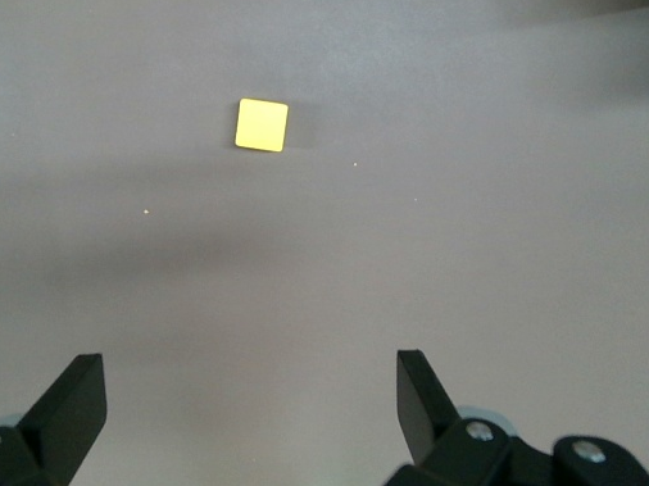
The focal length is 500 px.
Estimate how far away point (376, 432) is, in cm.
62.5
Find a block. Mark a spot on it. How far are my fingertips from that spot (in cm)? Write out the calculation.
Where the fingertips would meet: at (251, 360), depth: about 16.4 cm
Block: at (262, 119), depth: about 51.2 cm
Ahead = object depth - fingertip depth = 51.2 - 16.4 = 34.8 cm
Right of the fingertips: about -1.2 cm
Down from the fingertips: about -12.2 cm
Total distance = sqrt(ahead^2 + right^2 + down^2) = sqrt(34.8^2 + (-1.2)^2 + (-12.2)^2) = 36.9 cm
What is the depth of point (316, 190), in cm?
56.9
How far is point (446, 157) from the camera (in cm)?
56.3
